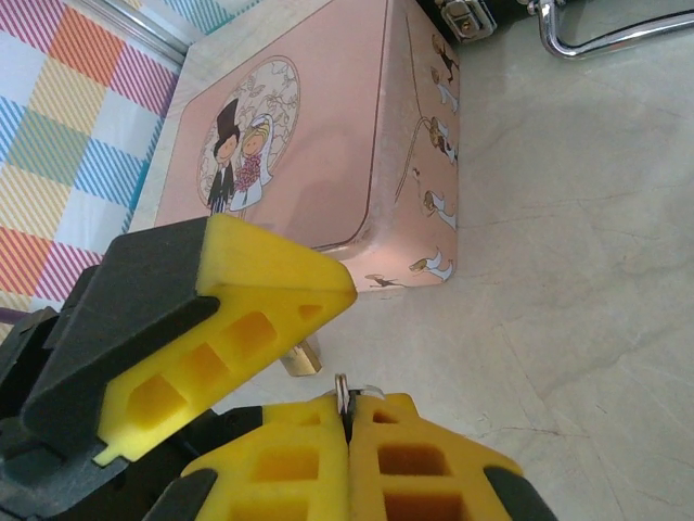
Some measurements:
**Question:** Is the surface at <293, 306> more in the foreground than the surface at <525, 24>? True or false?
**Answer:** true

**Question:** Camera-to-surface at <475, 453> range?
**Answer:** 66 millimeters

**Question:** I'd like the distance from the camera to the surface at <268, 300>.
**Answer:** 90 millimeters

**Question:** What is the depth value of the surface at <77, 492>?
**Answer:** 84 millimeters

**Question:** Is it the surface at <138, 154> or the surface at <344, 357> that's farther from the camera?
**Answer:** the surface at <138, 154>

